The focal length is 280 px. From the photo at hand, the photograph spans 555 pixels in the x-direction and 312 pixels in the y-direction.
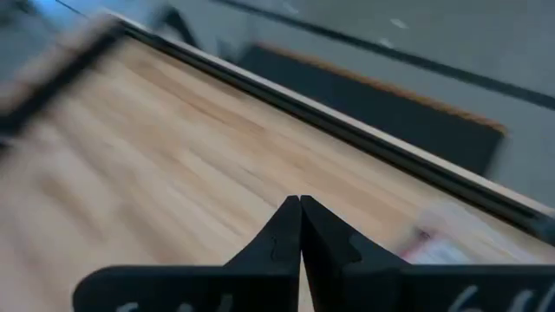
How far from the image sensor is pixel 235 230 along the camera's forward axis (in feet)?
1.194

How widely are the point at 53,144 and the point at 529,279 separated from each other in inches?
25.53

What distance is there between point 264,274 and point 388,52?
1.739 meters

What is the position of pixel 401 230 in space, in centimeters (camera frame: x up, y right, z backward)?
(-8.4, 14.6, -32.4)

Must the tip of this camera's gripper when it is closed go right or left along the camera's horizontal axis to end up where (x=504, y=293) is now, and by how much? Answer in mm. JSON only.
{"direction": "right", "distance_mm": 19}

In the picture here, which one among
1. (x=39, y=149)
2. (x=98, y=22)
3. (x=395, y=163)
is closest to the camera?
(x=395, y=163)

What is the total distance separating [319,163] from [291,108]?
0.098m

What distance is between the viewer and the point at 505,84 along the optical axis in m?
1.306

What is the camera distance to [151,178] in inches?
16.93

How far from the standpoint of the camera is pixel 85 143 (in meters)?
0.495

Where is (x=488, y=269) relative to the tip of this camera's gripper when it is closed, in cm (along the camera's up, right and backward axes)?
(0.4, 1.7, 7.3)

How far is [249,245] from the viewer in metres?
0.067

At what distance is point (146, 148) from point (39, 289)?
23.7 cm

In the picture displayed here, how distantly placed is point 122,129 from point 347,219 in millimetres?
404

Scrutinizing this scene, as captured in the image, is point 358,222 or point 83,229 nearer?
point 358,222

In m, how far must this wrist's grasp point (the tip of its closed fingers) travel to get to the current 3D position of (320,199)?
0.258

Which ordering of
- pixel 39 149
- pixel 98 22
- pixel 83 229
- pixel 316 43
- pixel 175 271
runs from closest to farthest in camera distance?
pixel 175 271 < pixel 83 229 < pixel 39 149 < pixel 98 22 < pixel 316 43

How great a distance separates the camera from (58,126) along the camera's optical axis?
20.99 inches

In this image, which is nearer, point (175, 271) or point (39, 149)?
point (175, 271)

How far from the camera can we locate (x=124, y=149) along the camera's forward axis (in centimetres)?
46.9

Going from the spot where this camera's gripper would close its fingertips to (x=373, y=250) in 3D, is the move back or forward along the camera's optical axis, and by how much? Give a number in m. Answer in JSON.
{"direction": "back", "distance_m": 0.045}

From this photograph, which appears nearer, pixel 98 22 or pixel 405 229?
pixel 405 229

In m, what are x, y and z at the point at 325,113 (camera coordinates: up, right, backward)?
(0.063, 0.072, -0.404)

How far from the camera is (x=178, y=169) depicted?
0.427 meters

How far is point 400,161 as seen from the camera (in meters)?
0.356

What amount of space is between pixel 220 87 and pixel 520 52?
1614 mm

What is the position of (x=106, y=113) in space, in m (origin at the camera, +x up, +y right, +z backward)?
(0.080, -0.313, -0.521)
